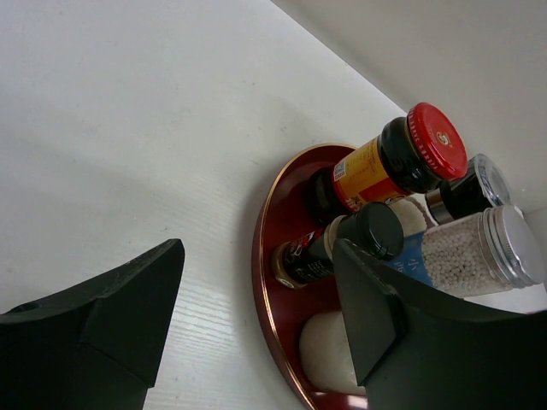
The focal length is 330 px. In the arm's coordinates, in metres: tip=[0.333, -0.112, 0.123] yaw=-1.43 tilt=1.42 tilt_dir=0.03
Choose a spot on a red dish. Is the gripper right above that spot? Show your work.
Red dish: pixel (284, 307)
Where the gripper would land: (164, 297)
Gap right in the image ≈ 0.099 m
Gap up in the image ≈ 0.004 m
Image right, in the arm's axes = (cos(yaw), sin(yaw)) = (cos(-1.43), sin(-1.43)) = (0.140, -0.990)
Image up, in the arm's axes = (-sin(yaw), cos(yaw)) = (0.990, 0.140)
Move = gap right · image right + gap up · image up = 0.099 · (0.140, -0.990) + 0.004 · (0.990, 0.140) = (0.018, -0.097) m
Target = tip + move = (0.333, -0.112) + (0.018, -0.097) = (0.351, -0.209) m
Length of the move = √(0.018² + (-0.097)²) = 0.099 m
Lined up (within 0.02 m)? 0.099 ≥ 0.02, so no
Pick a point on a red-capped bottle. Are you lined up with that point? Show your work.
Red-capped bottle: pixel (416, 154)
Where the gripper would land: (164, 297)
Gap right in the image ≈ 0.122 m
Gap up in the image ≈ 0.094 m
Image right, in the arm's axes = (cos(yaw), sin(yaw)) = (cos(-1.43), sin(-1.43)) = (0.140, -0.990)
Image up, in the arm's axes = (-sin(yaw), cos(yaw)) = (0.990, 0.140)
Move = gap right · image right + gap up · image up = 0.122 · (0.140, -0.990) + 0.094 · (0.990, 0.140) = (0.110, -0.108) m
Target = tip + move = (0.333, -0.112) + (0.110, -0.108) = (0.443, -0.220) m
Length of the move = √(0.110² + (-0.108)²) = 0.154 m
Lined up (within 0.02 m)? 0.154 ≥ 0.02, so no
